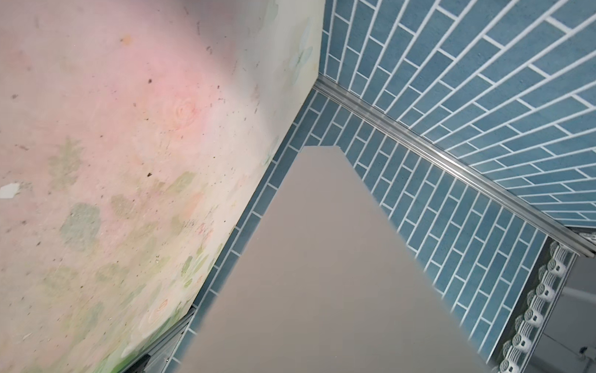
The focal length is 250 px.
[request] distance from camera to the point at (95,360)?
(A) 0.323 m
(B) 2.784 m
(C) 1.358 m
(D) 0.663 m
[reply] (A) 0.323 m
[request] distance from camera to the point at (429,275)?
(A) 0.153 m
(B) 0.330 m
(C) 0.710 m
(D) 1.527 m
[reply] (C) 0.710 m
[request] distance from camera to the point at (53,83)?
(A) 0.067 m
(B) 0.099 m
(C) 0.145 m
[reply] (C) 0.145 m
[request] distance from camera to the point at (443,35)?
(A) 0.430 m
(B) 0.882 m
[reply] (A) 0.430 m
